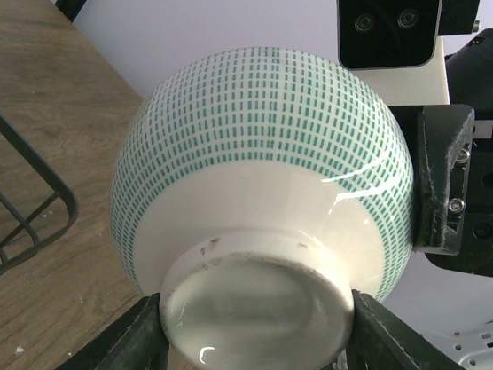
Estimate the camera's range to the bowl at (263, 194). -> 8.1 centimetres
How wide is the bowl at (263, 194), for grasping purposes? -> 9.1 centimetres
